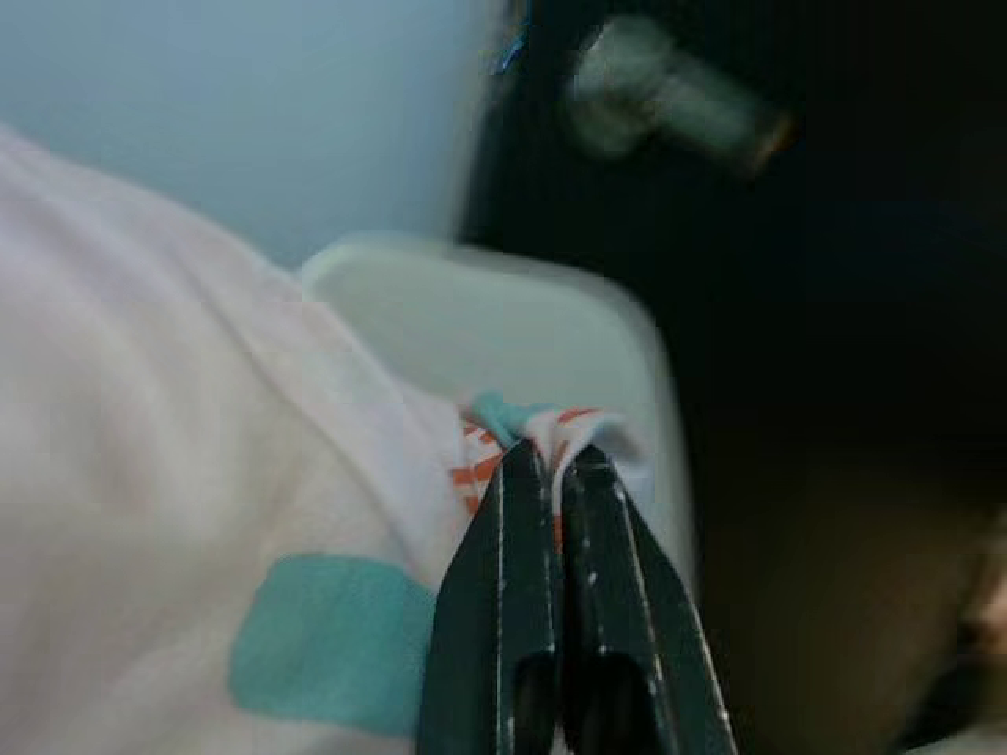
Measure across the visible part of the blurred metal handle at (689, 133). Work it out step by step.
Physical size ~ 14.6 cm
Edge pixels: (577, 56), (753, 177)
Size in pixels = sqrt((753 - 577)**2 + (177 - 56)**2) = 214 px
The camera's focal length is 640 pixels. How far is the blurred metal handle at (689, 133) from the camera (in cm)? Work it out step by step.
Distance = focal length * physical size / size in pixels = 640 * 14.6 / 214 = 43.7 cm
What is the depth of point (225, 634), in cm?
8.1
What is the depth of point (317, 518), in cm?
9.5
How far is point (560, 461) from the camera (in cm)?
9.2
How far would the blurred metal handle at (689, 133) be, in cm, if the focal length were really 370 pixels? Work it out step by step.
Distance = focal length * physical size / size in pixels = 370 * 14.6 / 214 = 25.2 cm
